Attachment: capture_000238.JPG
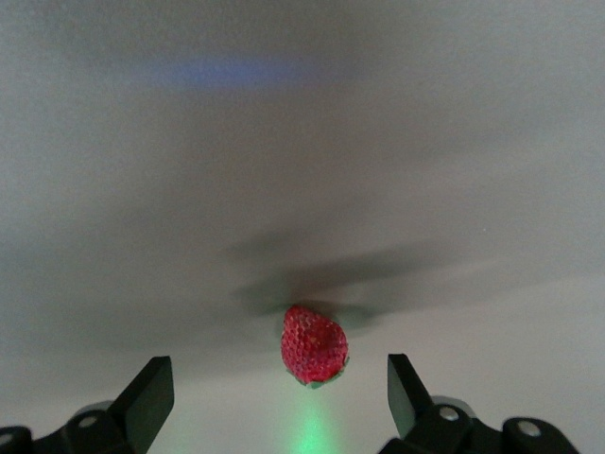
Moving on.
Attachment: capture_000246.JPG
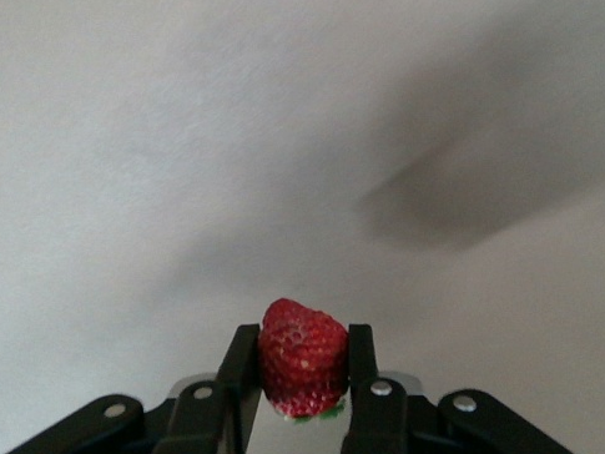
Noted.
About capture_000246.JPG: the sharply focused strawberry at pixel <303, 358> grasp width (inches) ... 1
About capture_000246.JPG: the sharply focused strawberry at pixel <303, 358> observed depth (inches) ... 5
